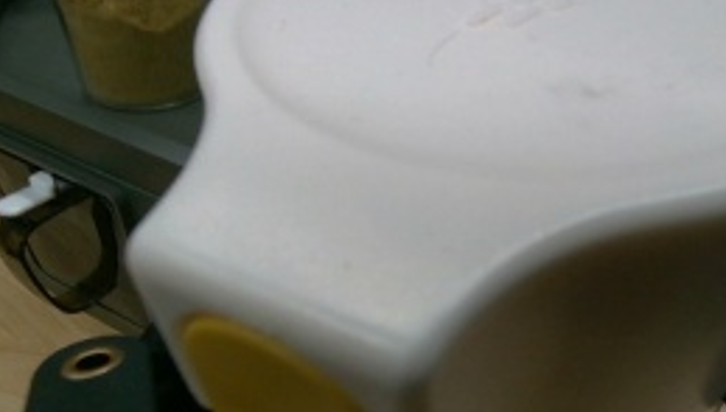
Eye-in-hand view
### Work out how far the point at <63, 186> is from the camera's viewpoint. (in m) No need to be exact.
0.24 m

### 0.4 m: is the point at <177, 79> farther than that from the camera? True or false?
false

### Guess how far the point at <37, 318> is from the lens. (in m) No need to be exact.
0.33 m

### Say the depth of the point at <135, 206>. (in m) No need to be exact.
0.22 m

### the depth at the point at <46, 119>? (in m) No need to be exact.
0.23 m

